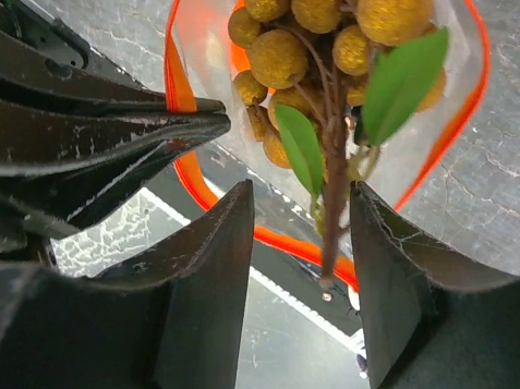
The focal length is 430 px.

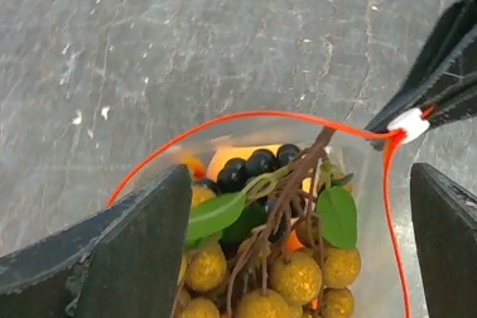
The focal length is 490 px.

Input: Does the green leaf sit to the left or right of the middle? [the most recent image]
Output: Right
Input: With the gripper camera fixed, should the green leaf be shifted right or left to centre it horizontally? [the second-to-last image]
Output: Left
